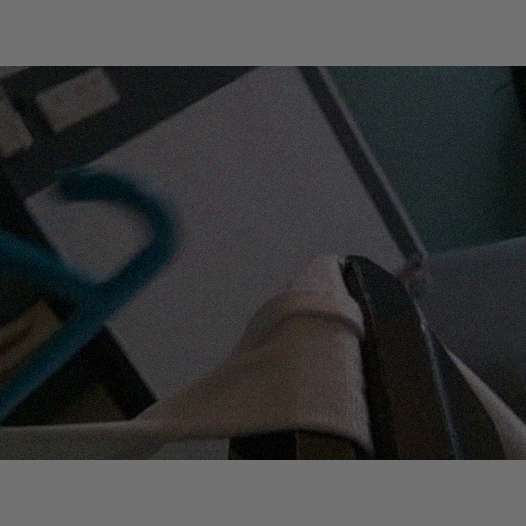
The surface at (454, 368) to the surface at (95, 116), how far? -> 122.7 cm
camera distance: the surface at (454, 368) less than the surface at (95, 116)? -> Yes
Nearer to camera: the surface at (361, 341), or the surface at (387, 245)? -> The surface at (361, 341)
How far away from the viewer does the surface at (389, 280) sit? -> 9.8 cm
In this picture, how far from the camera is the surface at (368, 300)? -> 8.8 cm
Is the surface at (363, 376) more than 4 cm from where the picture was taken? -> Yes
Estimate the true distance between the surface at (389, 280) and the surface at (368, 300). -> 1.1 cm
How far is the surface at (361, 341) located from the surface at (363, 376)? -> 0.6 cm
